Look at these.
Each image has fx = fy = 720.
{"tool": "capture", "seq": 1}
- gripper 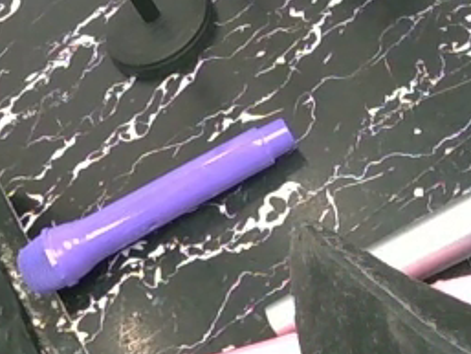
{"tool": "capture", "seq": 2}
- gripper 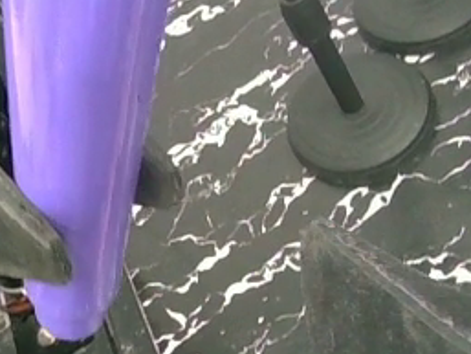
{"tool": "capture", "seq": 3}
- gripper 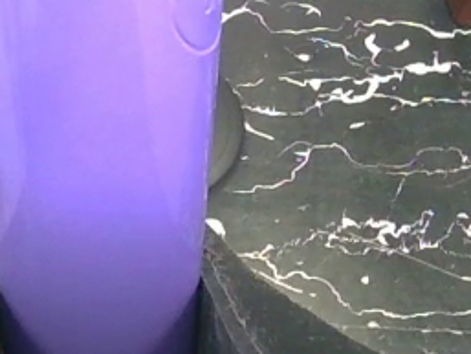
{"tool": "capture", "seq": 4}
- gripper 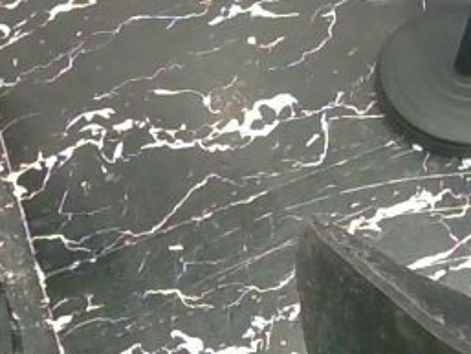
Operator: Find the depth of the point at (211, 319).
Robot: 44.2 cm.
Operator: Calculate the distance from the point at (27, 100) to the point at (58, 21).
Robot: 7.3 cm.
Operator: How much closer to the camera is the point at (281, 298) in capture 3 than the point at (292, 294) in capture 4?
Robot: 34.2 cm.
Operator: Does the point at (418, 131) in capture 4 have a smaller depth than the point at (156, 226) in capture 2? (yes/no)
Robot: Yes.
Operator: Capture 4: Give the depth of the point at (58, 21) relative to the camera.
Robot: 55.0 cm.
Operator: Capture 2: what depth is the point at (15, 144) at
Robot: 16.5 cm.
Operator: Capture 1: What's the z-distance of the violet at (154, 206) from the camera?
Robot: 54.4 cm.
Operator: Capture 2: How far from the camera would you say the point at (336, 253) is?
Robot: 13.0 cm.
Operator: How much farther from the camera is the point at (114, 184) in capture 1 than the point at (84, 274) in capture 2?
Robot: 41.2 cm.
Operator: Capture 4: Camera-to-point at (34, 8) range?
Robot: 55.7 cm.
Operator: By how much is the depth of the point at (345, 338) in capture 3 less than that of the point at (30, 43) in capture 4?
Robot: 45.3 cm.
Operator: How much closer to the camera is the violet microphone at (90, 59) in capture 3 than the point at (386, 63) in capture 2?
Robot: 49.7 cm.
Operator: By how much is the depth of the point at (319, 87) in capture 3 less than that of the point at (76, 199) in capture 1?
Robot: 11.4 cm.
